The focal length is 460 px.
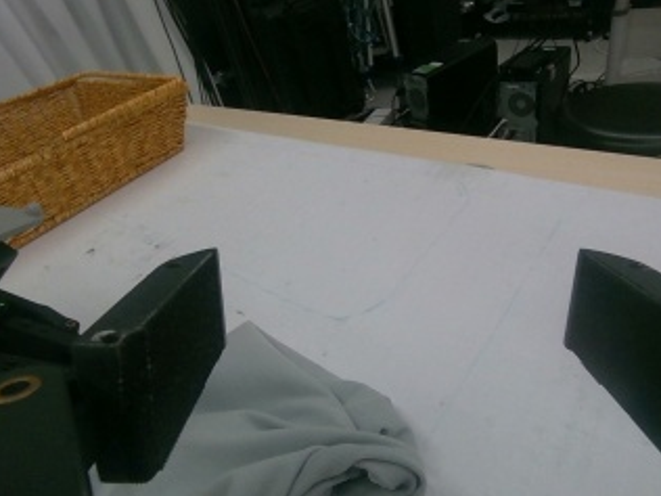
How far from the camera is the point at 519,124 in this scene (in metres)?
1.425

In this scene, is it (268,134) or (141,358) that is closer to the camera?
(141,358)

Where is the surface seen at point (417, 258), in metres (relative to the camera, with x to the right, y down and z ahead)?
(0.062, 0.007, 0.322)

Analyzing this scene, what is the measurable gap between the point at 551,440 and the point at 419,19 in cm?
242.6

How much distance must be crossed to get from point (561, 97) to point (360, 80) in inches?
42.13

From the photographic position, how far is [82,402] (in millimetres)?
67

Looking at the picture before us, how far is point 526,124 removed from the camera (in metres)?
1.410

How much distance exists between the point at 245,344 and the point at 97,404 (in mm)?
211

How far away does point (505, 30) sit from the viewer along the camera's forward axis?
247.3 cm

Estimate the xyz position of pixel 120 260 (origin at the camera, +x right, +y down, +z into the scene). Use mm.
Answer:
(-189, 11, 419)

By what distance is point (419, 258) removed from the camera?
0.321m

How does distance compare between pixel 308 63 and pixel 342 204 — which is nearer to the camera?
pixel 342 204

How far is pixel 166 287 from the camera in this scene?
0.080 m

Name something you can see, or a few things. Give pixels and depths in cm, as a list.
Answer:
- cloth [277,427]: 22.8 cm

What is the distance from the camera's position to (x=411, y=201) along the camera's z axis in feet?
1.242

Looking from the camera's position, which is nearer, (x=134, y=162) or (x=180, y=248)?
(x=180, y=248)

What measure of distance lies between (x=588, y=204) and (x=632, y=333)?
0.933 ft

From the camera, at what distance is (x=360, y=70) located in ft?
7.420
